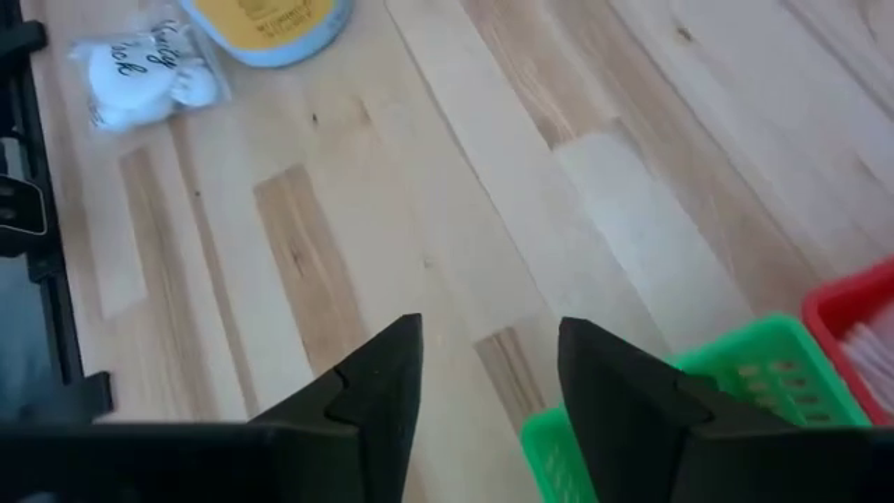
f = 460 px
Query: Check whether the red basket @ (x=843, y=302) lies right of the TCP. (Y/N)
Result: Y
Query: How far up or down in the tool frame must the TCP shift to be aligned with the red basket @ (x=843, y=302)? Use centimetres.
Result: 2.1 centimetres down
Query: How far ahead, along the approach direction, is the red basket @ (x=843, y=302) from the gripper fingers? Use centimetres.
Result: 5.6 centimetres
